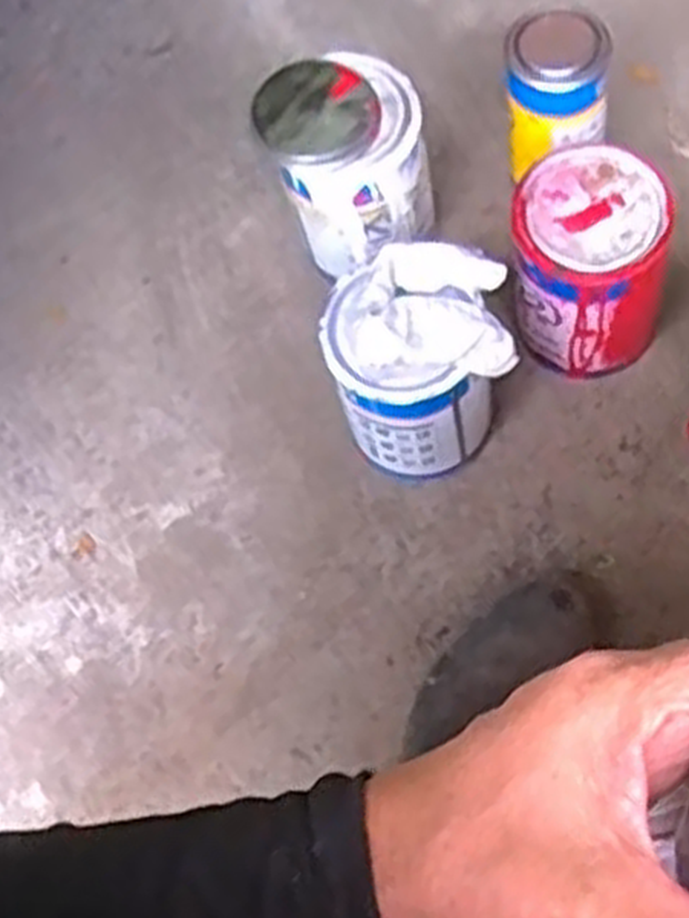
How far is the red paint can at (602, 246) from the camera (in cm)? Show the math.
Edge pixels: (595, 143), (595, 377)
Physical size: about 16.7 cm
Apparent size = 377 - 143 = 234 px
Focal length: about 1110 px
Distance from the camera = focal length * physical size / apparent size = 1110 * 16.7 / 234 = 79.2 cm
